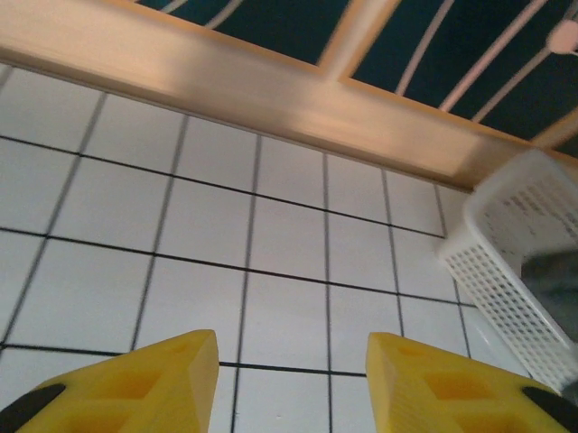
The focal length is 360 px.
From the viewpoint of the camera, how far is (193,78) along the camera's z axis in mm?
439

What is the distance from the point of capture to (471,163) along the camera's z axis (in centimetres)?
57.0

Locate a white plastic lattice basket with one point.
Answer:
(515, 270)

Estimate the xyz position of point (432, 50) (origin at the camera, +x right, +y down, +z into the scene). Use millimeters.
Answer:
(166, -193, 405)

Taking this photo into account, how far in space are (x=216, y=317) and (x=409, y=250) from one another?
0.283m

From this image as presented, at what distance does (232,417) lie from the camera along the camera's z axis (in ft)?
1.075

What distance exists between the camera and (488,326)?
487 mm

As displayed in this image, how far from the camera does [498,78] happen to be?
0.437 m

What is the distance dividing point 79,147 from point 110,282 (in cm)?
16.1

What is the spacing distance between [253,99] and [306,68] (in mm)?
82

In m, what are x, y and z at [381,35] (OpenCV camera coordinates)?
(0.104, -0.202, 0.392)

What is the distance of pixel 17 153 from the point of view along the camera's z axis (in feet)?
1.202

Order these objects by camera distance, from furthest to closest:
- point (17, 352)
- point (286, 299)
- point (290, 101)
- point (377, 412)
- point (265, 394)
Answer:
point (290, 101) → point (286, 299) → point (265, 394) → point (17, 352) → point (377, 412)

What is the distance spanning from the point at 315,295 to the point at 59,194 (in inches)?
11.61

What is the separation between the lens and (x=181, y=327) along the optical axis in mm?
348

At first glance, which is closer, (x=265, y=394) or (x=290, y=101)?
(x=265, y=394)

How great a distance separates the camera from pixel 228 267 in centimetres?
39.3

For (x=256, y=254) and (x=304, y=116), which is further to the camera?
(x=304, y=116)
